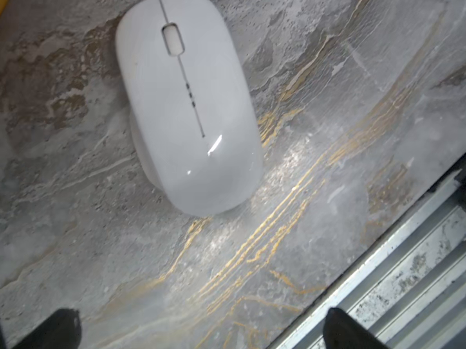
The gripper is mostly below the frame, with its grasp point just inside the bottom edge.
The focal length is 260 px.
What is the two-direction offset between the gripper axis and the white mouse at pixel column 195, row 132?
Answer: 0.4 centimetres left and 4.8 centimetres up
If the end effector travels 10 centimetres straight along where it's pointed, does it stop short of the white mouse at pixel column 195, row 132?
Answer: No
